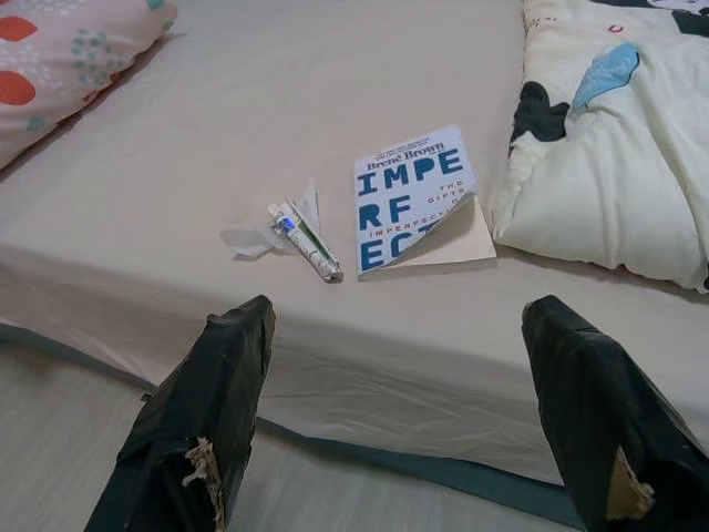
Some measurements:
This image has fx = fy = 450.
Point (378,243) to point (658,129), how far (centimetres)?
It comes to 27.1 centimetres.
Point (367,339) to point (234,323), how far (centimetres)?
It comes to 35.7 centimetres.
Point (260,316) to point (317,247), how far (centimetres)?
It comes to 39.2 centimetres.
